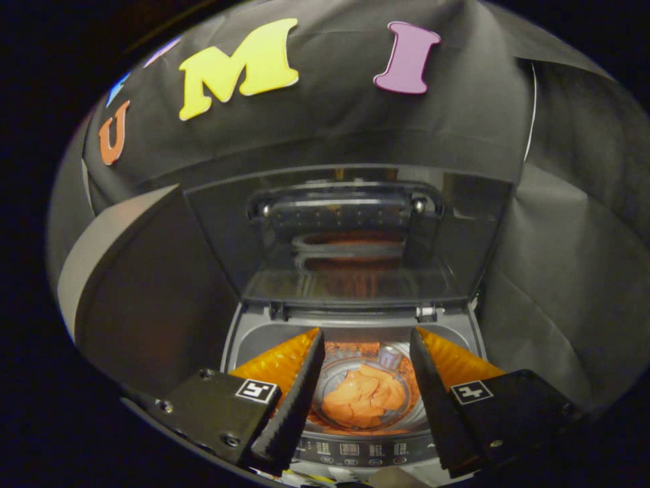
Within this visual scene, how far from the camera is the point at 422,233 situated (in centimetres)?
20.1

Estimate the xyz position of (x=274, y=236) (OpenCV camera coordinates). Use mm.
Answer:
(-55, -10, 232)

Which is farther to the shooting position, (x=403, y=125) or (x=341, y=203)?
(x=403, y=125)

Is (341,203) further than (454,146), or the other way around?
(454,146)

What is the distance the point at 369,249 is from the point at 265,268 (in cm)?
13.8

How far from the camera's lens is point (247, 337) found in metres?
0.297

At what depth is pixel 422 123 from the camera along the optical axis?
0.463 m

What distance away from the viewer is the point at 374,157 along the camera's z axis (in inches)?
22.04

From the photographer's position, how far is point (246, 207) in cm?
21.3

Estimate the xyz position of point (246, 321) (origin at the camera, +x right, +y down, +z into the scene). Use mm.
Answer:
(-132, 139, 314)

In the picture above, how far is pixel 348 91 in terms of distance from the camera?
0.411m

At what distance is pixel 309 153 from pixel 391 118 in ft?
0.818

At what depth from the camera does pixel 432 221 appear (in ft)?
0.624

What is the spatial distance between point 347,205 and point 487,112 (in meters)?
0.536

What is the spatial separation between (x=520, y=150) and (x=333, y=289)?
0.599 m

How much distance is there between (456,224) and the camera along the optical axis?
18.8 centimetres

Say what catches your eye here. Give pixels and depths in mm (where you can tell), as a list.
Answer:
- orange clothes (361, 394)
- small greyish fitting (391, 355)
- control panel (359, 449)
- washing machine lid (349, 234): 210 mm
- small square marker (255, 390): 66 mm
- top-loading washing machine (251, 339): 302 mm

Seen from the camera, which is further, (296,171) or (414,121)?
(414,121)
